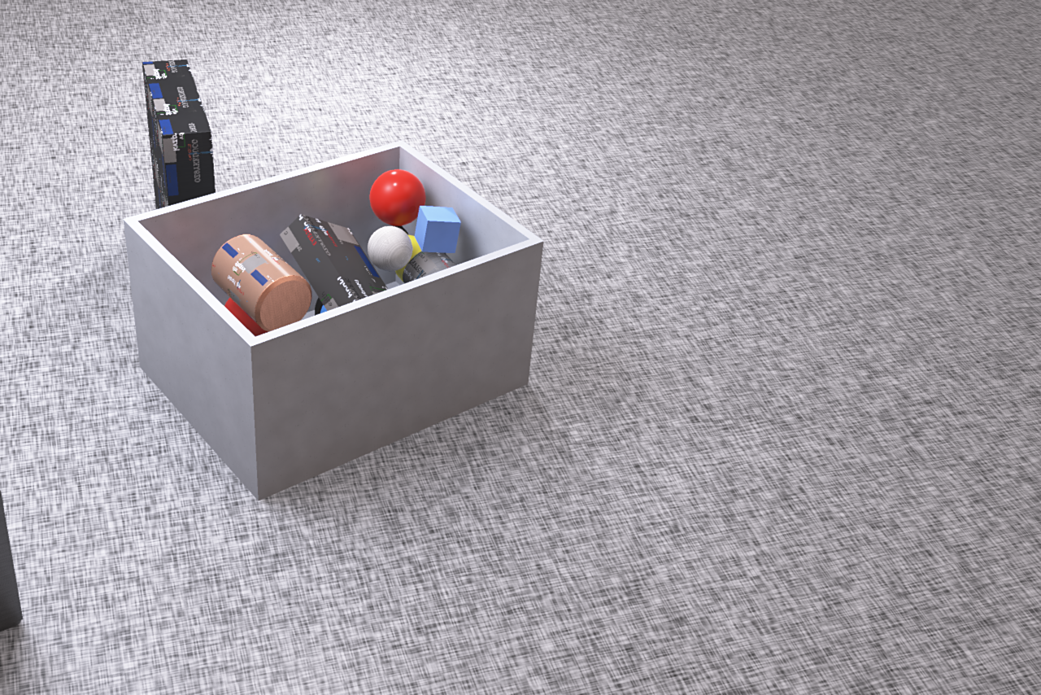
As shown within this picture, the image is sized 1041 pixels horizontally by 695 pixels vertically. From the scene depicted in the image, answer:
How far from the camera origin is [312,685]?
1286 mm

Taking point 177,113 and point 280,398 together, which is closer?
point 280,398

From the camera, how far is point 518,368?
1.676m

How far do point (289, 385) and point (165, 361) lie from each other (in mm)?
240

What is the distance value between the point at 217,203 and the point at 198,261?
0.080m

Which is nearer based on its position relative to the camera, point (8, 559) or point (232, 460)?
point (8, 559)

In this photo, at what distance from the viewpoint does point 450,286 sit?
1.511 metres

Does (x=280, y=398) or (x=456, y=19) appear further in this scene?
(x=456, y=19)

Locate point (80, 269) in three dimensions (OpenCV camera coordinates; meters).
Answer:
(-0.620, -0.109, 1.833)

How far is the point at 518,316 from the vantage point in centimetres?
162.1

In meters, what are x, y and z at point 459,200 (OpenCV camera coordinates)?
(-0.079, -0.189, 1.673)

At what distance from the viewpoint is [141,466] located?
1519mm

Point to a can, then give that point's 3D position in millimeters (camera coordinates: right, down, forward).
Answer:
(261, 282), at (-290, -72, 1458)

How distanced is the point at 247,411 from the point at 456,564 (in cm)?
28.4

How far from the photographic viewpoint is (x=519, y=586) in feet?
4.645

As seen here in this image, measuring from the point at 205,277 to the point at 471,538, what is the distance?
491mm

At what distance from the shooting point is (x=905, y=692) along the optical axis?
1.341 metres

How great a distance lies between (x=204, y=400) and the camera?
1.521 meters
